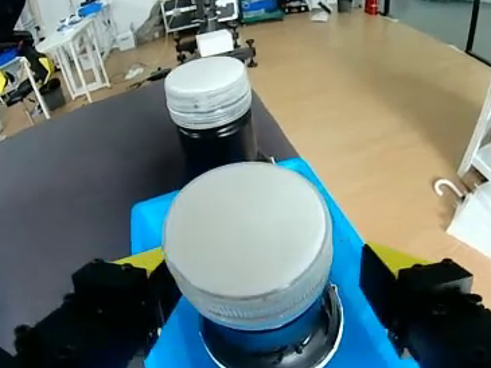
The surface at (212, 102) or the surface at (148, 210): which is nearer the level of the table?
The surface at (148, 210).
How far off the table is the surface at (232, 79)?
Roughly 201 millimeters.
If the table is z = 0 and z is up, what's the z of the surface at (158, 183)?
Roughly 0 millimeters.
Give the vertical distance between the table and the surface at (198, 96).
Roughly 199 millimeters.
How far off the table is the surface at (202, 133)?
Roughly 181 millimeters.
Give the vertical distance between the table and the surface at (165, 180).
Roughly 0 millimeters.
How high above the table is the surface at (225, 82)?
Roughly 201 millimeters.
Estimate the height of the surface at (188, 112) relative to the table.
Roughly 191 millimeters.
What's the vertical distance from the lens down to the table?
Roughly 256 millimeters.
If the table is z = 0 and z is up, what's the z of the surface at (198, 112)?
Roughly 191 millimeters.
